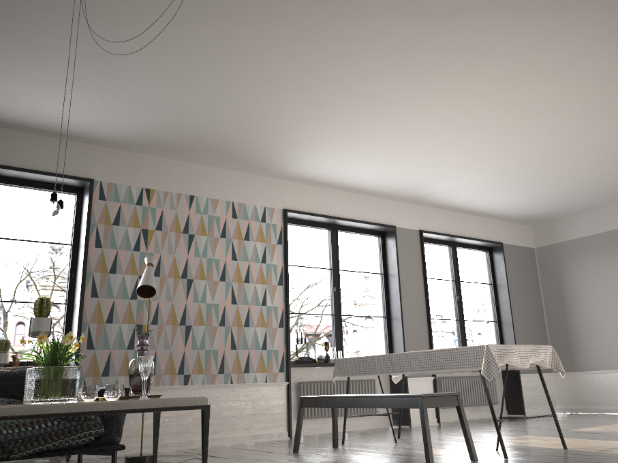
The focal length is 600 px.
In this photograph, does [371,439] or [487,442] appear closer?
[487,442]

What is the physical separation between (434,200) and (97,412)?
6.41 m

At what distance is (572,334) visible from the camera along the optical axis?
945 cm

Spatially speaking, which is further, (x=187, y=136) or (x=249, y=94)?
(x=187, y=136)

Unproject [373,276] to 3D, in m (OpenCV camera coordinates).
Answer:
(5.18, 3.58, 48.91)

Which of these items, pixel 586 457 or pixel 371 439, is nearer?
pixel 586 457

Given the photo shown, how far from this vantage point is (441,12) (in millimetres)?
4111

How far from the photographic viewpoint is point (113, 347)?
19.5ft

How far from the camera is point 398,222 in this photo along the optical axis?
8.48 m

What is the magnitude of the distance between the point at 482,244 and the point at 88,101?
652 cm

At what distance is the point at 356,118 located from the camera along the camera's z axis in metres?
5.79

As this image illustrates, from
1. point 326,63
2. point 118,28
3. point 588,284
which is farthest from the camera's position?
point 588,284

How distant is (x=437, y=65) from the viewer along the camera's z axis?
4.82 m

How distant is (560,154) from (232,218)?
12.7 ft

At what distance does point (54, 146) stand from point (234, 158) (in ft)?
6.03

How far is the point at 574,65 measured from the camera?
16.0ft

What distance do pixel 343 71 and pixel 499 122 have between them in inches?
77.2

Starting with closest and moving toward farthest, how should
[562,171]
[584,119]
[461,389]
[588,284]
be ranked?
[584,119] → [562,171] → [461,389] → [588,284]

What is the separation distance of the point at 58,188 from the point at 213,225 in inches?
64.9

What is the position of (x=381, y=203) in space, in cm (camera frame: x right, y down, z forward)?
(102, -40, 838)

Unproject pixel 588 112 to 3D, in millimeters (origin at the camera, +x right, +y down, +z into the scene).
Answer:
(2742, -1172, 5789)

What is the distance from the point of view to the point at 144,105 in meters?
5.38

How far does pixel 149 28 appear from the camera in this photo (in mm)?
4222
